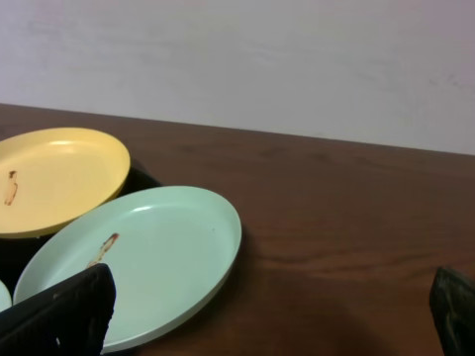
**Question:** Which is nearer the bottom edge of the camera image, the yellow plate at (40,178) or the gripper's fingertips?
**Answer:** The gripper's fingertips

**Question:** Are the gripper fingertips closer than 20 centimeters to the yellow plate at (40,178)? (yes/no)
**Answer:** No

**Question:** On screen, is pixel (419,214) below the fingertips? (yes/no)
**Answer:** No

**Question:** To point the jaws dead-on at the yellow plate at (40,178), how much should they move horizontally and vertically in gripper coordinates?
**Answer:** Left: 27.6 centimeters / down: 8.9 centimeters

